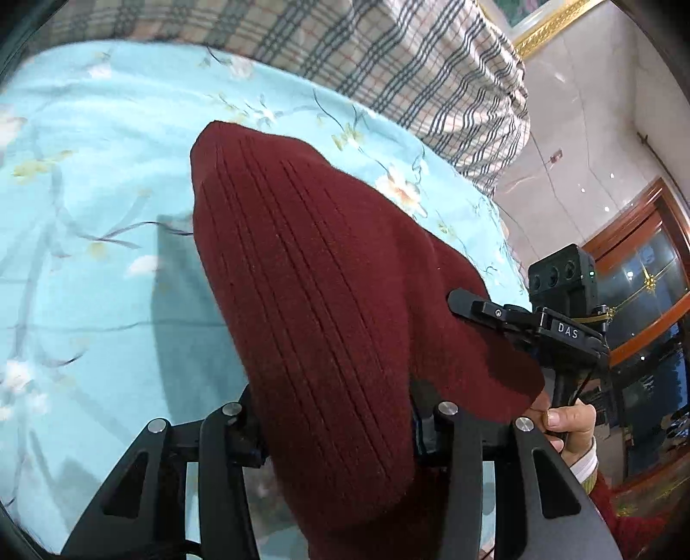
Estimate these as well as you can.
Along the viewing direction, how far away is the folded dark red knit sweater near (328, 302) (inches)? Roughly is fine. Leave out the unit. 3
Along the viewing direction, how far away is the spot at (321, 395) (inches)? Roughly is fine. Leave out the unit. 3
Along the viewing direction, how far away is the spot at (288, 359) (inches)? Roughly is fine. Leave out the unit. 3
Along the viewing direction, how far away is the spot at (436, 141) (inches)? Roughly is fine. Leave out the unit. 20
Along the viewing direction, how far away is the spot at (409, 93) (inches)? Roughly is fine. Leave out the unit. 15
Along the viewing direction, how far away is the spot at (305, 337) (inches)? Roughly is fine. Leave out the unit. 3
